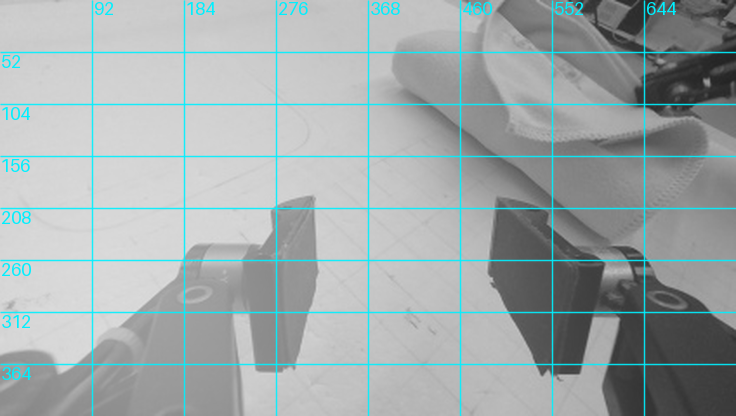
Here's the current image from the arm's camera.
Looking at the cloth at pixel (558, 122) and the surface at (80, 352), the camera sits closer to the surface at (80, 352).
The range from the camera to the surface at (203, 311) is 6.2 centimeters.
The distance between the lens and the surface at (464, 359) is 15.4 centimeters.
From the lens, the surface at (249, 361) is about 13.5 centimeters away.
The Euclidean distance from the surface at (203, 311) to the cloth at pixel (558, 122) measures 22.0 centimeters.
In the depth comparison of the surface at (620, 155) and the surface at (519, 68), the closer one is the surface at (620, 155).
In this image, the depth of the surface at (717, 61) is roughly 28.0 centimeters.
